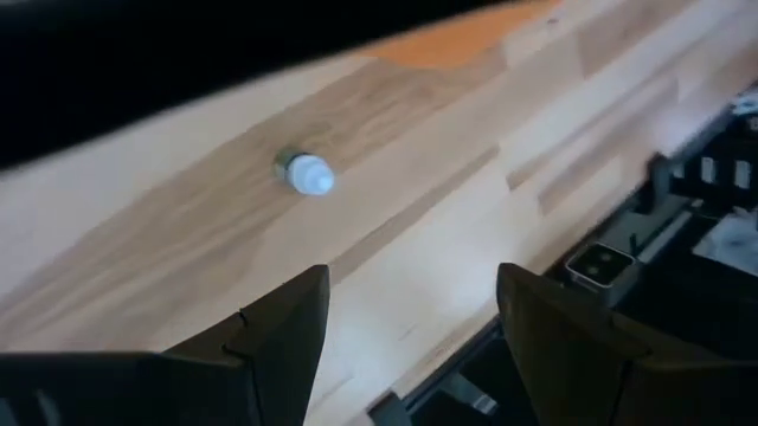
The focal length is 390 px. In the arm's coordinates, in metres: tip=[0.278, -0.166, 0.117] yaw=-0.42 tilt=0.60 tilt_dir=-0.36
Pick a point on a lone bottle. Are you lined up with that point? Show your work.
Lone bottle: pixel (306, 174)
Spot straight below the gripper: (272, 194)
Gap right in the image ≈ 0.004 m
Gap up in the image ≈ 0.017 m
Image right, in the arm's axes = (cos(yaw), sin(yaw)) = (cos(-0.42), sin(-0.42)) = (0.913, -0.408)
Image up, in the arm's axes = (-sin(yaw), cos(yaw)) = (0.408, 0.913)
Move = gap right · image right + gap up · image up = 0.004 · (0.913, -0.408) + 0.017 · (0.408, 0.913) = (0.011, 0.014) m
Goal = tip + move = (0.278, -0.166) + (0.011, 0.014) = (0.289, -0.152) m
Distance to move = √(0.011² + 0.014²) = 0.018 m
Lined up (within 0.02 m)? 0.018 < 0.02, so yes
